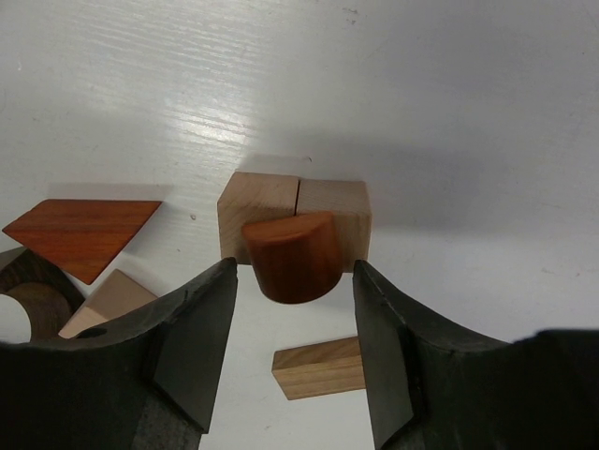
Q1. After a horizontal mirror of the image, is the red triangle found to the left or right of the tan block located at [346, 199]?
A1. Right

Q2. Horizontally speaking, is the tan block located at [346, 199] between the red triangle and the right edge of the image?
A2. Yes

